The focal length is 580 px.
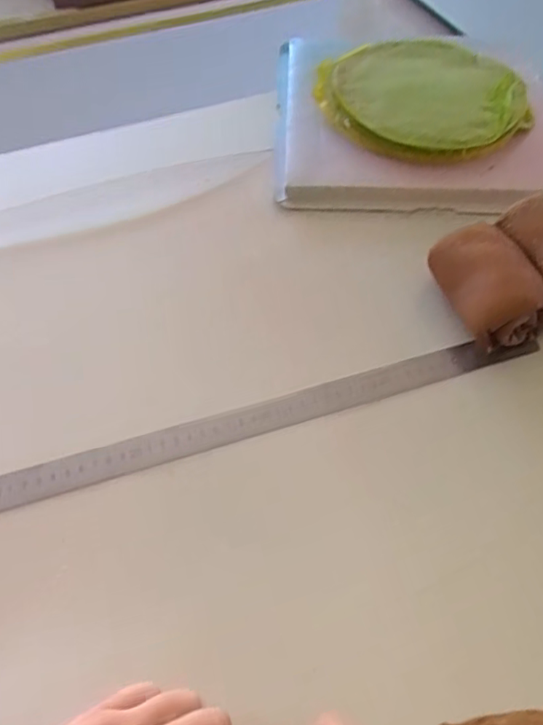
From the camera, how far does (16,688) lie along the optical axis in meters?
0.373

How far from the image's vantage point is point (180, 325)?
618 mm

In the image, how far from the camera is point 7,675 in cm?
37.6

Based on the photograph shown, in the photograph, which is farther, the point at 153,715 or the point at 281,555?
the point at 281,555

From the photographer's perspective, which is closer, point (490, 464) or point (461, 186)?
point (490, 464)

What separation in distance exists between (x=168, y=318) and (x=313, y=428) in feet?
0.788

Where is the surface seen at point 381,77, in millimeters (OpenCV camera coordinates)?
(123, -317, 649)

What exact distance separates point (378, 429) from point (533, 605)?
0.158 m

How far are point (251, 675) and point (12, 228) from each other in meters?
0.458

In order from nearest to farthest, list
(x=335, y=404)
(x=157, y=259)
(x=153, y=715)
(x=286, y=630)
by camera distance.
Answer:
(x=153, y=715) → (x=286, y=630) → (x=335, y=404) → (x=157, y=259)

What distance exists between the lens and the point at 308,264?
604 mm

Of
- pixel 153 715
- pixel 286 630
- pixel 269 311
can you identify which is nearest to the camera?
pixel 153 715

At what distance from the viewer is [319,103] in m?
0.640

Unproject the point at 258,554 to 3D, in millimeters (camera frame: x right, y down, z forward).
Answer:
(-9, 140, 418)

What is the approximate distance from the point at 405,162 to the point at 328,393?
0.284 meters

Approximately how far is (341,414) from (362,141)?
312 mm

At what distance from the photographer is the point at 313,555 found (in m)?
0.420

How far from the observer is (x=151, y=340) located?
0.626 m

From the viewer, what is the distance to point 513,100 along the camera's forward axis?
60.9cm

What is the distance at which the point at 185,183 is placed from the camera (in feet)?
2.000

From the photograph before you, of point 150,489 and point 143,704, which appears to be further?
point 150,489

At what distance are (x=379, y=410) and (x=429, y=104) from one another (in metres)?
0.353

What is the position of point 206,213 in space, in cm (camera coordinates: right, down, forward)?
(-6.4, -14.7, 57.3)
